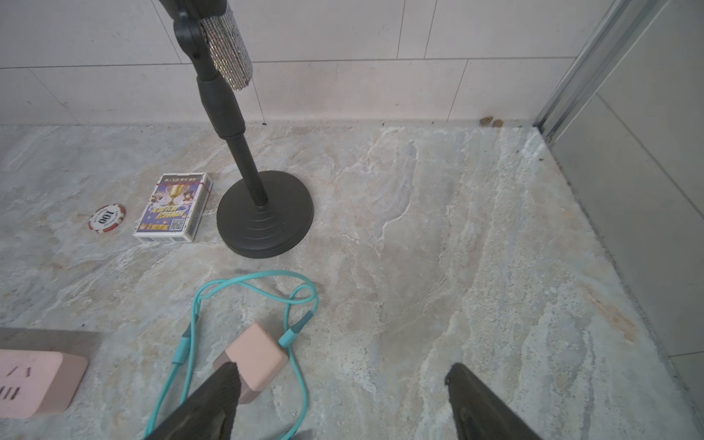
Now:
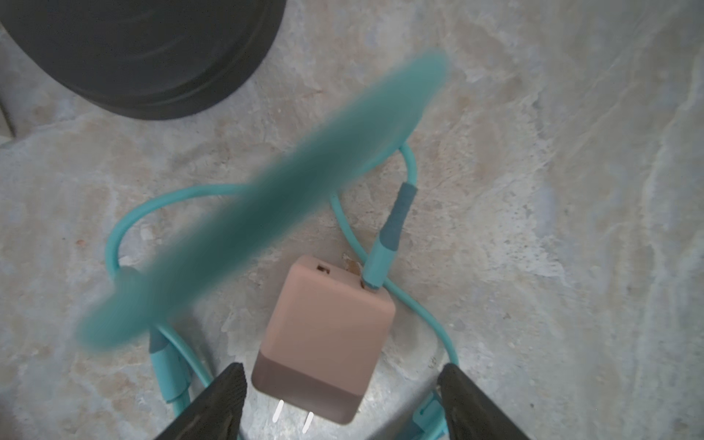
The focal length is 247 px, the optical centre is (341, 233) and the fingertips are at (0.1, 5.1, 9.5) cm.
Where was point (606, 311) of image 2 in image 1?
[393, 427]
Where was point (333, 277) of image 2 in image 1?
[266, 335]
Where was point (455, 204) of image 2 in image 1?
[335, 334]
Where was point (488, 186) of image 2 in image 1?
[351, 332]
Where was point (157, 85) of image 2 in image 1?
[248, 247]
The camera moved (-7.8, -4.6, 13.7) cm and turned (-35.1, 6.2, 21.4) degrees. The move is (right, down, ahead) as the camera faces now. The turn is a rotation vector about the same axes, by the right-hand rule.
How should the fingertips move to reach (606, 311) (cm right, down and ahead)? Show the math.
In image 1: (393, 427)
Lens distortion: small
With the camera's turn undone = (393, 427) rotated by (35.1, -6.2, -21.4) degrees = (386, 228)
Disparity in x = 386 − 606 = -220 px
Pixels from centre = 386 − 341 = 45 px
Depth = (focal length × move right − pixels from centre × move ahead) / disparity = (247 × (-7.8) − 45 × 13.7) / (-220) = (-1926.6 − 616.5) / (-220) = -2543.1 / (-220) = 11.6 cm
Right of the camera ≈ 12.5 cm
Down from the camera ≈ 3.4 cm
From the fingertips = (right, down, depth) − fingertips = (12.5, 3.4, 11.6) − (0.1, 5.1, 9.5) = (12.4, -1.7, 2.1) cm
Would closing now pinch that exact spot? no
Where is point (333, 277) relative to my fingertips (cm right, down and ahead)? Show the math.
In image 1: (266, 335)
Lens distortion: small, but non-square pixels can throw off triangulation
Estimated depth ≈ 8.6 cm
Right of the camera = (x − centre x) × depth / focal length = (333 − 341) × 8.6 / 247 = -0.3 cm
Down from the camera = (y − centre y) × depth / focal length = (277 − 233) × 8.6 / 247 = 1.5 cm
From the fingertips = (right, down, depth) − fingertips = (-0.3, 1.5, 8.6) − (0.1, 5.1, 9.5) = (-0.4, -3.6, -0.9) cm
Would closing now pinch that exact spot? no
